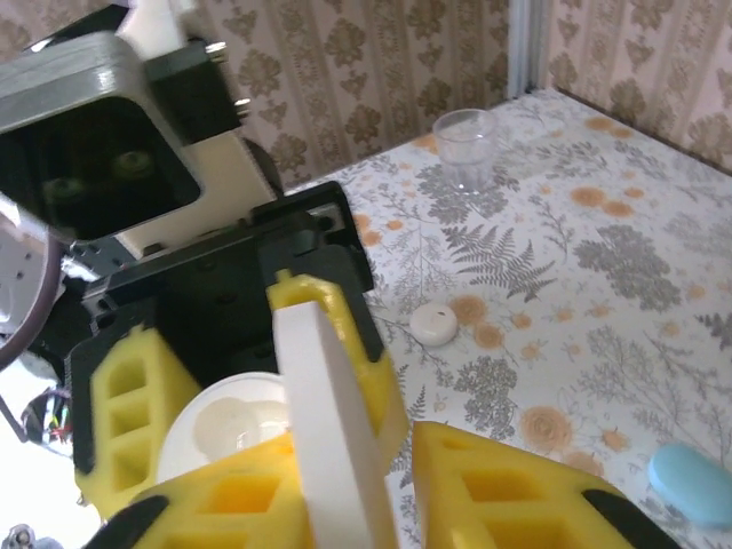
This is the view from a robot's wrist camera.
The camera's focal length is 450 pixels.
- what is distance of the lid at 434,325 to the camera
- Looking through the camera, the lid at 434,325 is about 45.8 cm away.
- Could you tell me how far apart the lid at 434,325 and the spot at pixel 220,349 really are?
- The spot at pixel 220,349 lies at a distance from the lid at 434,325 of about 31.7 cm.
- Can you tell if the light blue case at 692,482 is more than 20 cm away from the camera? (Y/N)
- Y
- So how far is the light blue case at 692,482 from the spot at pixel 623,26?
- The real-world distance between the light blue case at 692,482 and the spot at pixel 623,26 is approximately 59.9 cm.
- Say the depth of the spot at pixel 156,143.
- The spot at pixel 156,143 appears at a camera distance of 10.4 cm.
